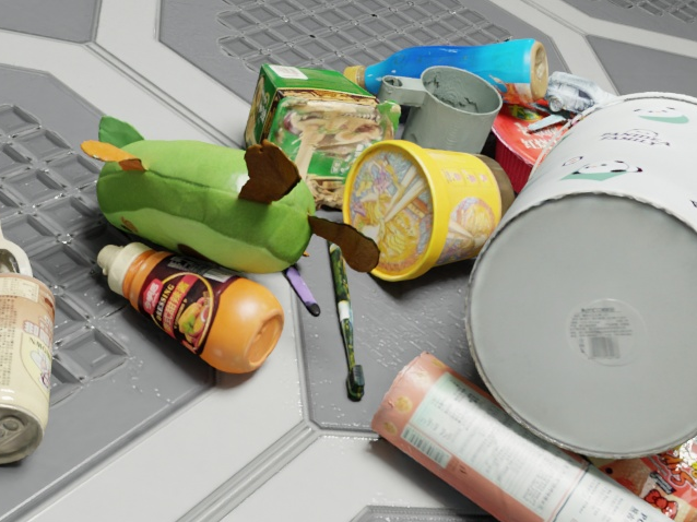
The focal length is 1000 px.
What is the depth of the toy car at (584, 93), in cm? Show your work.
Edge pixels: (548, 79), (615, 97)
Physical size ≈ 7.3 cm
Size in the image = √((615 − 548)² + (97 − 79)²) = 69 px
Distance from the camera = focal length × physical size / size in the image = 1000 × 7.3 / 69 = 105.8 cm
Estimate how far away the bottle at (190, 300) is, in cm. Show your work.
Edge pixels: (97, 256), (275, 345)
Physical size ≈ 14.5 cm
Size in the image = √((275 − 97)² + (345 − 256)²) = 199 px
Distance from the camera = focal length × physical size / size in the image = 1000 × 14.5 / 199 = 72.9 cm
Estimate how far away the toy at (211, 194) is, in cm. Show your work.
Edge pixels: (96, 193), (374, 241)
Physical size ≈ 21.0 cm
Size in the image = √((374 − 96)² + (241 − 193)²) = 282 px
Distance from the camera = focal length × physical size / size in the image = 1000 × 21.0 / 282 = 74.5 cm
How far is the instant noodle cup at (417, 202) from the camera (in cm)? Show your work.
Edge pixels: (341, 200), (514, 199)
Physical size ≈ 15.1 cm
Size in the image = √((514 − 341)² + (200 − 199)²) = 173 px
Distance from the camera = focal length × physical size / size in the image = 1000 × 15.1 / 173 = 87.3 cm
